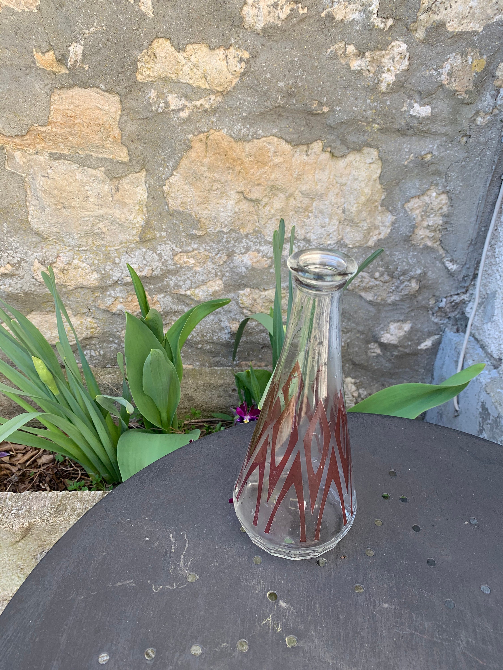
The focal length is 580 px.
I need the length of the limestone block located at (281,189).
12.2 inches
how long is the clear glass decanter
9.8 inches
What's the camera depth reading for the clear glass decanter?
18.3 inches
